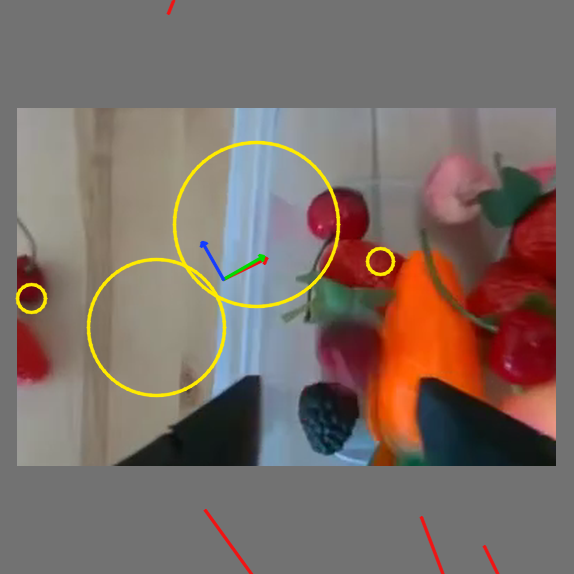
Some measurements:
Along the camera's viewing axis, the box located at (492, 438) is 7.3 cm out.
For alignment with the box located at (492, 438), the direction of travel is right.
